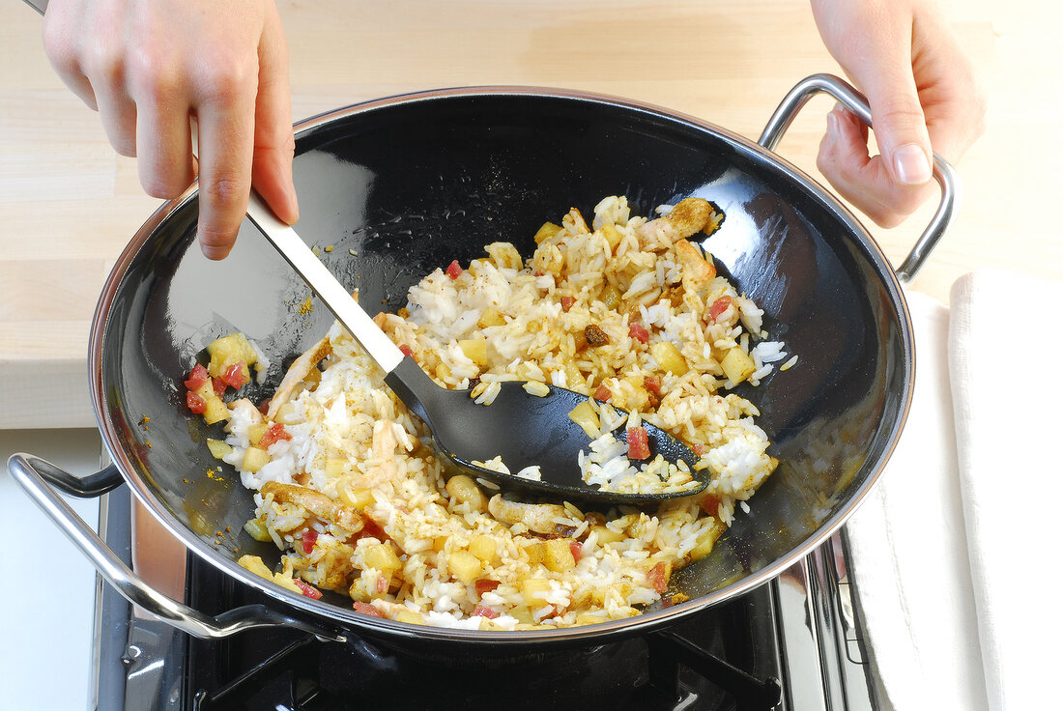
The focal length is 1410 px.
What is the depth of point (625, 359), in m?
0.69
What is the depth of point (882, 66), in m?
0.67
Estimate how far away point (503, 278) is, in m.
0.71
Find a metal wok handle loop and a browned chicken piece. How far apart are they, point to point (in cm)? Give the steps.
Metal wok handle loop: pixel (129, 579), depth ~ 53.1 cm
Browned chicken piece: pixel (316, 504), depth ~ 61.2 cm
Offset in the image plane ~ 6.1 cm
Depth offset = 61.2 - 53.1 = 8.1 cm
Straight-line distance = sqrt(offset in the image plane**2 + depth offset**2) = sqrt(6.1**2 + 8.1**2) = 10.1 cm
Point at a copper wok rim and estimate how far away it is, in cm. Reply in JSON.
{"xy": [477, 634], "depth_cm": 50.5}
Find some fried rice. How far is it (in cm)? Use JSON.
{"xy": [486, 337], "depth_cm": 69.6}
